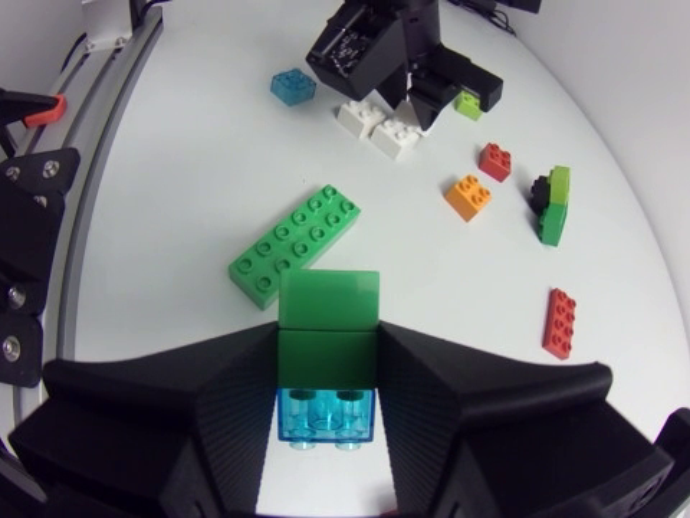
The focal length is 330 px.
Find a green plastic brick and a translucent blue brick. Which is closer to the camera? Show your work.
Green plastic brick: at (292, 245), depth ≈ 20.3 cm
Translucent blue brick: at (292, 84), depth ≈ 28.2 cm
Depths: 20.3 < 28.2
Closer: green plastic brick
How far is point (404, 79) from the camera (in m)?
0.280
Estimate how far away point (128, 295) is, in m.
0.178
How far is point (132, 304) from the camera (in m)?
0.177
